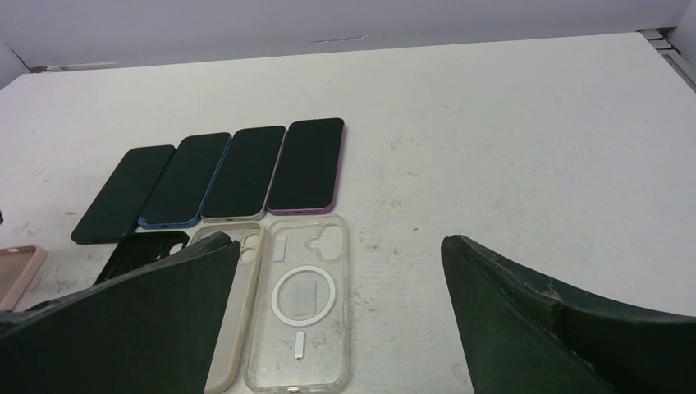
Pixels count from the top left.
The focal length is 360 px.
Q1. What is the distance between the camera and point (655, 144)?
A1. It's about 35.8cm away.

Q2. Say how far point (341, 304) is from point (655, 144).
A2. Somewhere around 35.4cm.

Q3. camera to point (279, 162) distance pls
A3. 40.6cm or so.

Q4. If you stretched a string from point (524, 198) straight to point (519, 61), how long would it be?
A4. My estimate is 26.1cm.

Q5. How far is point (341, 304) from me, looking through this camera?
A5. Depth: 28.8cm.

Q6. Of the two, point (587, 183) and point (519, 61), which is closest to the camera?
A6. point (587, 183)

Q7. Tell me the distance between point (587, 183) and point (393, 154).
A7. About 19.1cm, straight-line.

